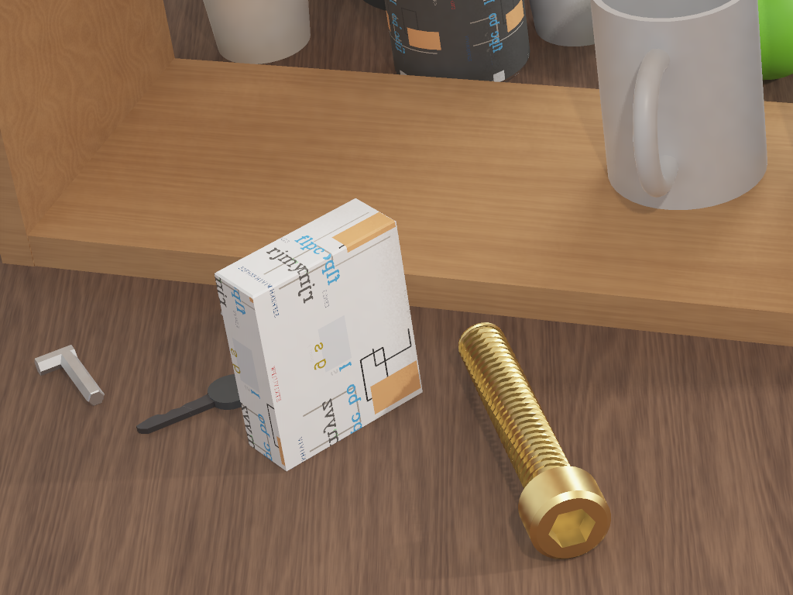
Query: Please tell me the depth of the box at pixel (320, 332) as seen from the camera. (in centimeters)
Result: Approx. 102.4 cm.
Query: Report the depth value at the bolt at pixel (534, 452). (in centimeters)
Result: Approx. 99.2 cm.
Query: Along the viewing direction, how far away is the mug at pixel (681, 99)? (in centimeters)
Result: Approx. 109.9 cm.
